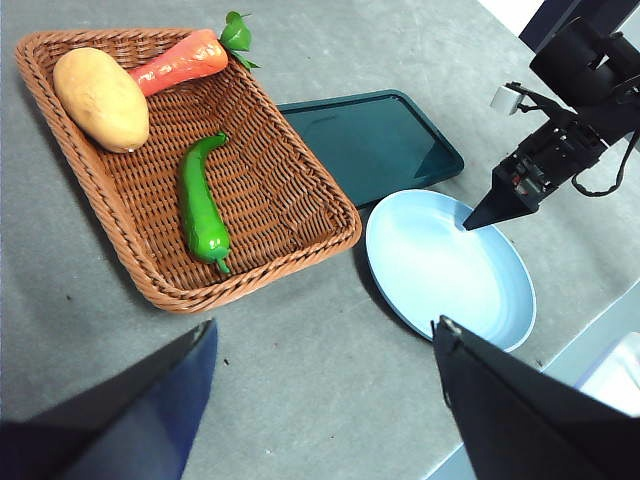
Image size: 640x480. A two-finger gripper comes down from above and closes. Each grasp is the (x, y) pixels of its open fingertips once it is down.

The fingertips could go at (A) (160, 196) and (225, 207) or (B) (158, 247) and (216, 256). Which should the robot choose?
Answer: A

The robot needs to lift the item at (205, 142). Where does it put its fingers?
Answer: [[164, 186], [216, 194]]

